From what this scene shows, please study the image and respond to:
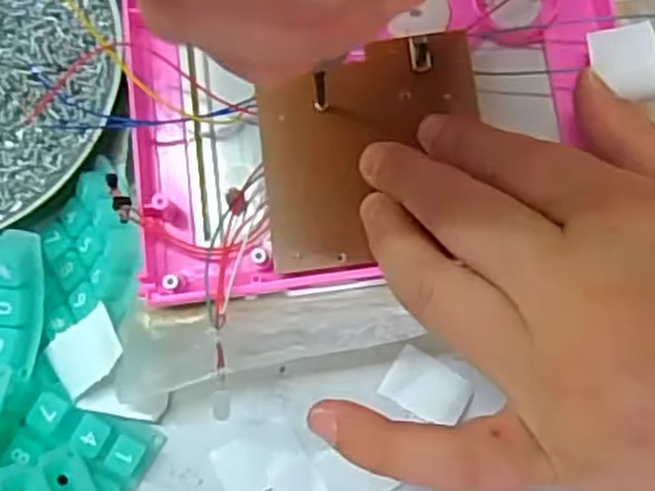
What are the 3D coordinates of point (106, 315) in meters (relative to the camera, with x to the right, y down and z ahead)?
(-0.073, 0.023, 0.259)

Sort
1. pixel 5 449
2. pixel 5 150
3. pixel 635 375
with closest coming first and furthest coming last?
pixel 635 375, pixel 5 449, pixel 5 150

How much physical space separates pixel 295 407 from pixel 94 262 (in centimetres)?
8.6

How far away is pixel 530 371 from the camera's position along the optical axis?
0.589 feet

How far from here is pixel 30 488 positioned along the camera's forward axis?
0.240m

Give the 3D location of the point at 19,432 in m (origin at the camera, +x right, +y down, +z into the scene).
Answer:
(-0.101, 0.061, 0.259)

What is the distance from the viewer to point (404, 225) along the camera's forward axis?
215 mm

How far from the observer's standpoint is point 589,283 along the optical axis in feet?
0.579

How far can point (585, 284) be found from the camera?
17.7 centimetres

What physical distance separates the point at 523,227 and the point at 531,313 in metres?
0.022

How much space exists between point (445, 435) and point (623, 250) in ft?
0.204

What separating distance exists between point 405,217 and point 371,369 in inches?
3.07

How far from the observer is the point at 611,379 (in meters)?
0.175

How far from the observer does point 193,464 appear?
270 mm

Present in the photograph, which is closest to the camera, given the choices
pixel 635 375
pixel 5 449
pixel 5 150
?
pixel 635 375

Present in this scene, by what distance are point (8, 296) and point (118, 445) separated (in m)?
0.061

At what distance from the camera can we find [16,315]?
255 millimetres

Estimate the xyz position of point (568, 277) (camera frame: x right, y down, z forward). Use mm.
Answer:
(58, 7, 179)

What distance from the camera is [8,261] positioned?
252mm

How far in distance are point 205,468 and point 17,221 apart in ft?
0.347

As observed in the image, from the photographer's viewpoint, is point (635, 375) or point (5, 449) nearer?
point (635, 375)
